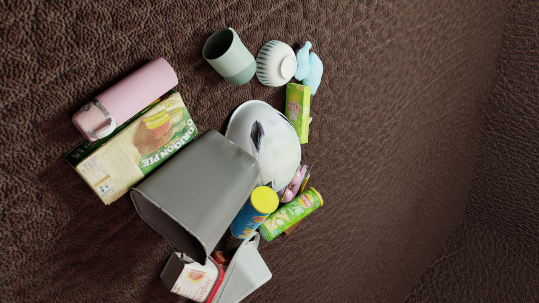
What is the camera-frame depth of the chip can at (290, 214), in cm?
121.2
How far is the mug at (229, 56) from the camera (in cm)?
85.8
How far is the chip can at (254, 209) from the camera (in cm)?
101.0
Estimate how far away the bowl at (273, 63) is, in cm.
98.2
